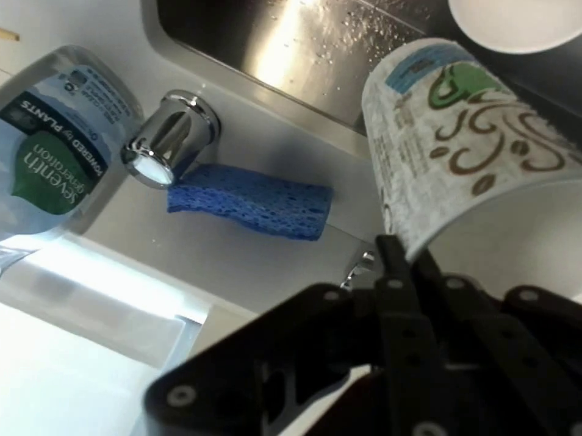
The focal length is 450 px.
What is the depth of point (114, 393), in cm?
37.2
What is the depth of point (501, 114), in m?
0.146
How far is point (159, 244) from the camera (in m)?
0.347
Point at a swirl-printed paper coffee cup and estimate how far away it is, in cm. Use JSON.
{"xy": [490, 146], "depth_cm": 13.6}
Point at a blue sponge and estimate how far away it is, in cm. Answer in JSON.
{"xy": [279, 207], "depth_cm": 30.5}
